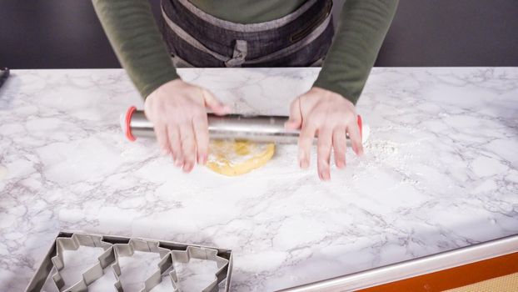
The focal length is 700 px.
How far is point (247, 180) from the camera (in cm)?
124.5
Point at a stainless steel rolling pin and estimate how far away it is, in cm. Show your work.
Position in the image: (222, 127)
Edge pixels: (121, 123), (364, 132)
Size in pixels = √((364 − 121)² + (132 − 123)²) = 243 px
Actual size ≈ 42.0 cm
Distance from the camera = focal length × actual size ÷ size in pixels = 700 × 42.0 ÷ 243 = 121.0 cm
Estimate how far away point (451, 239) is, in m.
1.148
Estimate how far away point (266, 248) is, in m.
1.137
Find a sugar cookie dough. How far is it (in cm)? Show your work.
Position in the image: (238, 156)
Edge pixels: (207, 159), (274, 151)
Size in pixels = √((274 − 207)² + (159 − 151)²) = 67 px
Actual size ≈ 12.0 cm
Distance from the camera = focal length × actual size ÷ size in pixels = 700 × 12.0 ÷ 67 = 125.4 cm
